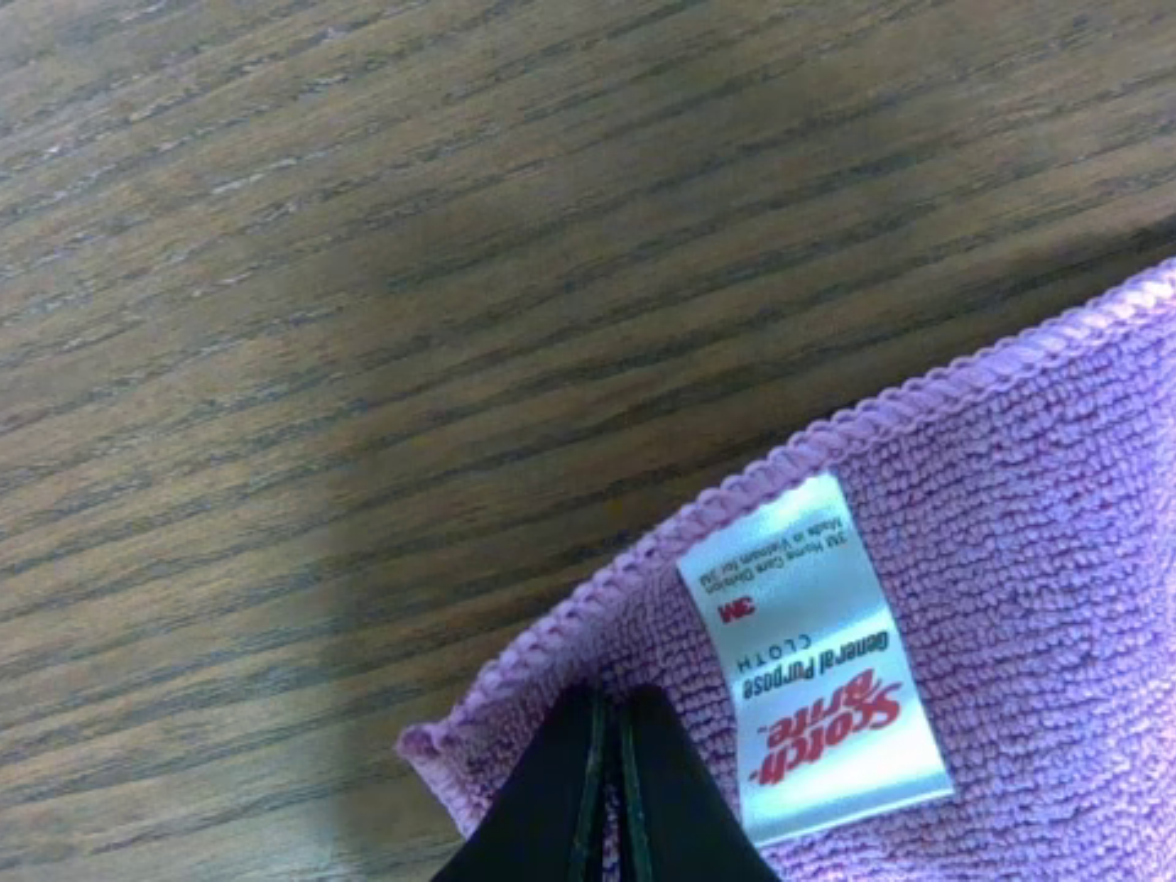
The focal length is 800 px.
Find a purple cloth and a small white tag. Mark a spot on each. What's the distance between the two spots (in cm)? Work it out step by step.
Purple cloth: at (1118, 481), depth ≈ 8.9 cm
Small white tag: at (839, 755), depth ≈ 9.3 cm
Gap in the image plane ≈ 4.5 cm
Depth gap = 9.3 - 8.9 = 0.4 cm
Straight-line distance = √(gap in the image plane² + depth gap²) = √(4.5² + 0.4²) = 4.5 cm
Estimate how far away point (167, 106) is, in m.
0.100
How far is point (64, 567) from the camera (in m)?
0.102
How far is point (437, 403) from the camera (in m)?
0.098
